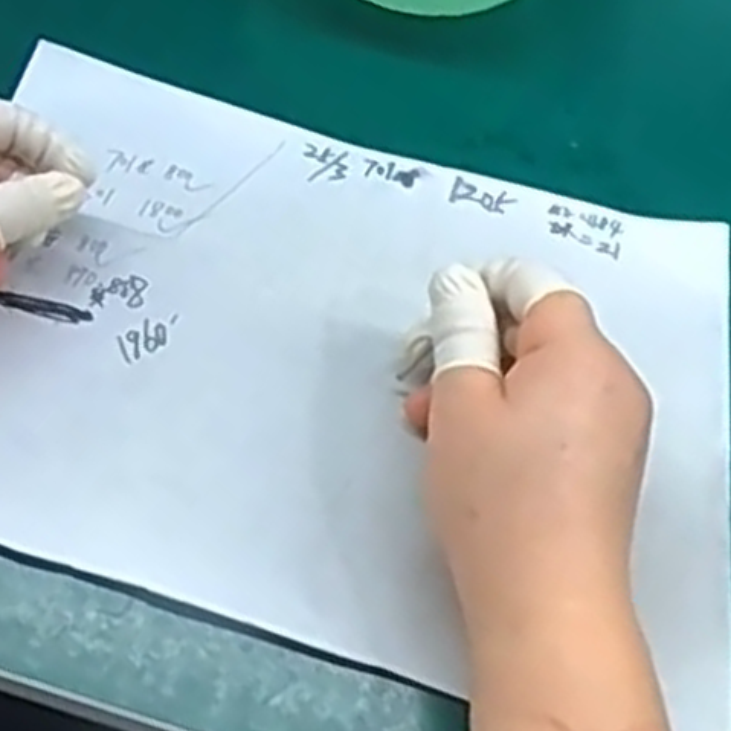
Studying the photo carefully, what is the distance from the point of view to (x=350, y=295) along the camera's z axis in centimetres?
43.2

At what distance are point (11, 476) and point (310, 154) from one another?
0.183 metres

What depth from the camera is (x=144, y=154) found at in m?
0.453

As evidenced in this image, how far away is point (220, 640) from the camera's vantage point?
36.0 cm

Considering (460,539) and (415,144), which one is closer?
(460,539)

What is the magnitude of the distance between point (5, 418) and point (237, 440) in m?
0.080

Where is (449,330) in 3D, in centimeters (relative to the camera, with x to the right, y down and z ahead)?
(2.6, -1.2, 37.0)

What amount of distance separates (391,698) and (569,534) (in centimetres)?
7.6

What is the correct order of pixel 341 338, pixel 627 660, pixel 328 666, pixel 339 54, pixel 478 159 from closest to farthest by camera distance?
pixel 627 660, pixel 328 666, pixel 341 338, pixel 478 159, pixel 339 54

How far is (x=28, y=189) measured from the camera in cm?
37.6

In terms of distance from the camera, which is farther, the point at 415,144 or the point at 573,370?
the point at 415,144

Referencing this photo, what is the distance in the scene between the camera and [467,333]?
0.368 m

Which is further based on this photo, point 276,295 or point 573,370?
point 276,295

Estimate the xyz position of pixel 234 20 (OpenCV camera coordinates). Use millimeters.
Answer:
(-66, -174, 549)

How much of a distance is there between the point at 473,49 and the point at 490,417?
0.872 feet

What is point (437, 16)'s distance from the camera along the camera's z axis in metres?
0.530

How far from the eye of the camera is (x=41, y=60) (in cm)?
45.3

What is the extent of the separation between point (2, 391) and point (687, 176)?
295mm

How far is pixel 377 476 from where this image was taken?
39.5 centimetres

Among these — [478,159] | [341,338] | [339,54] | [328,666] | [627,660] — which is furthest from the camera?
[339,54]

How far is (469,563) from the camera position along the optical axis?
1.090ft

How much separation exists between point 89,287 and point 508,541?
0.597 ft

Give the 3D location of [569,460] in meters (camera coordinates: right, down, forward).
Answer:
(0.056, 0.025, 0.336)
